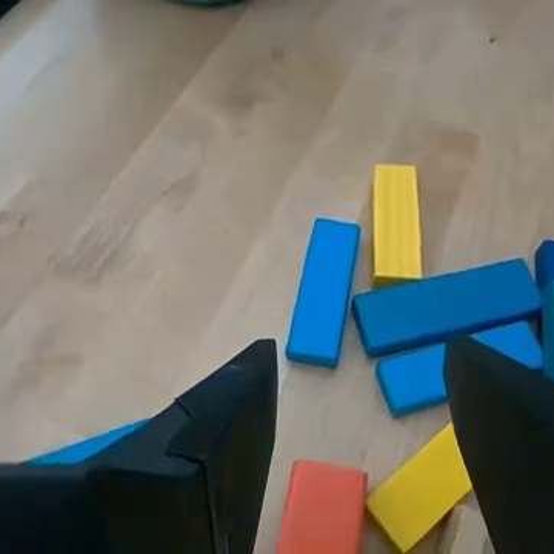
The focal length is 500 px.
Query: With a horizontal ruler's zero at the left edge of the photo, which has the smaller reading, the blue block seen at (311, 347) or the yellow bar seen at (396, 191)?
Result: the blue block
Query: To avoid crossing, the arm entering from the image's left edge should take which object, the blue block seen at (311, 347) or the yellow bar seen at (396, 191)?
Result: the blue block
Query: Printing this photo line by line beginning at the top, would the yellow bar seen at (396, 191) start printing earlier than the blue block seen at (311, 347)?
Result: yes
